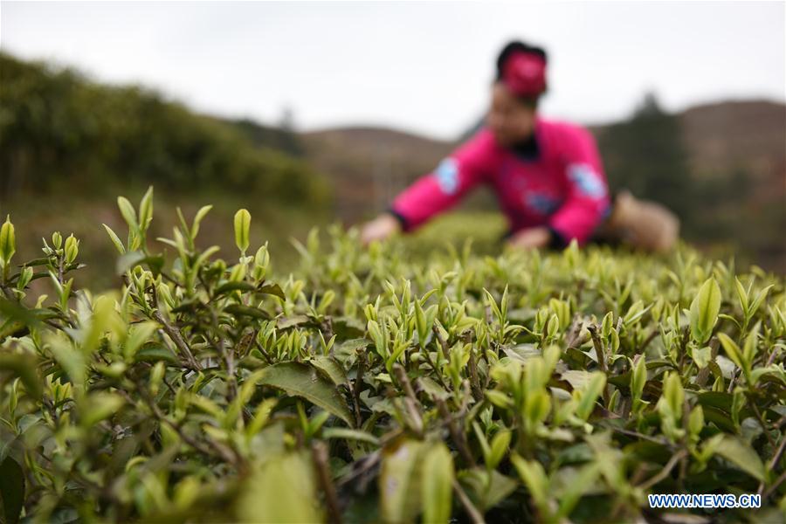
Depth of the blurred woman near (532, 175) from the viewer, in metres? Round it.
It's roughly 2.7 metres from the lens.
